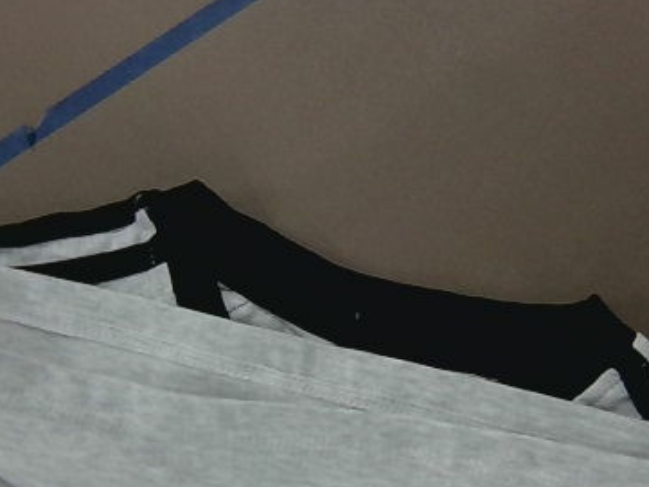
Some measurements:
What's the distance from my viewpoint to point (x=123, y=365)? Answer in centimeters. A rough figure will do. 32
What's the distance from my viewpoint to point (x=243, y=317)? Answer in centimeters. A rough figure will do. 32
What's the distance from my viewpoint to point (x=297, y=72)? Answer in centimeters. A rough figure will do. 34
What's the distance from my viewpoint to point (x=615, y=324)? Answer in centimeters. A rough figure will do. 30
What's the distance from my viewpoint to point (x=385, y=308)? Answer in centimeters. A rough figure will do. 32
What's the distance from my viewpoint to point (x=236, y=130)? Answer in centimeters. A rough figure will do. 34
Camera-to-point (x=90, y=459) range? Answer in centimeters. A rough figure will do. 32
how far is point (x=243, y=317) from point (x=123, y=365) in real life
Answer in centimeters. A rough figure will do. 5
